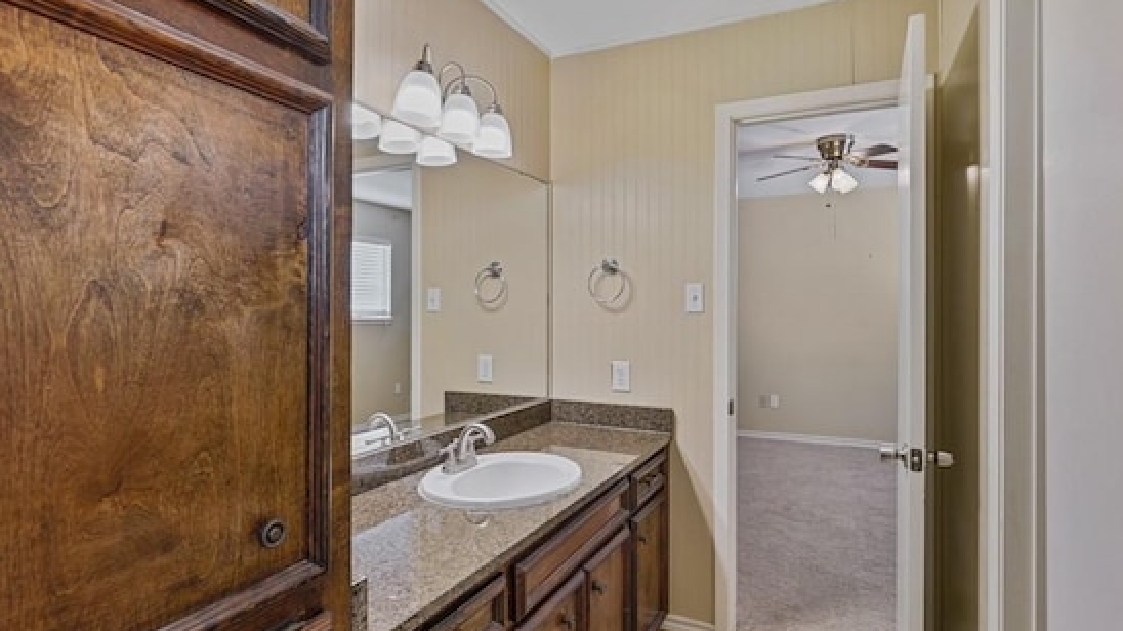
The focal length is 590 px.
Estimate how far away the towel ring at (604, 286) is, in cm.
258.2
